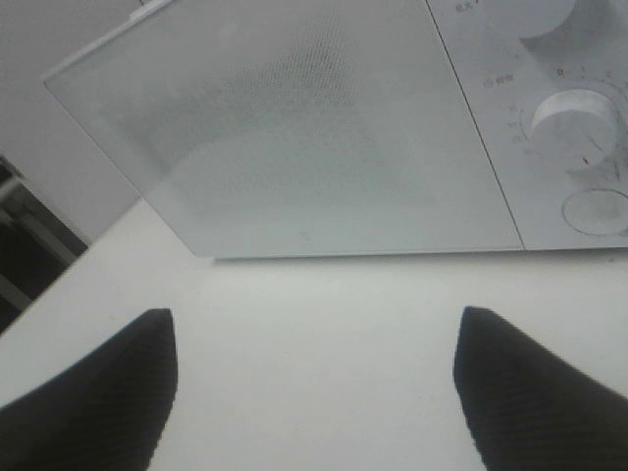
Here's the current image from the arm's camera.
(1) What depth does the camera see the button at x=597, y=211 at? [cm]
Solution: 27.7 cm.
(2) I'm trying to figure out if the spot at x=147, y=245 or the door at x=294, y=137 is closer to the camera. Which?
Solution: The door at x=294, y=137.
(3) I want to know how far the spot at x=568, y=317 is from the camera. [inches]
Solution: 11.5 in.
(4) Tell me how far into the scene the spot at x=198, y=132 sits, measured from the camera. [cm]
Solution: 38.5 cm.
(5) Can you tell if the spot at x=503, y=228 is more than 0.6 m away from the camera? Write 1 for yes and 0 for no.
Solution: 0
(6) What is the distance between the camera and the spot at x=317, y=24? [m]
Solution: 0.269 m.
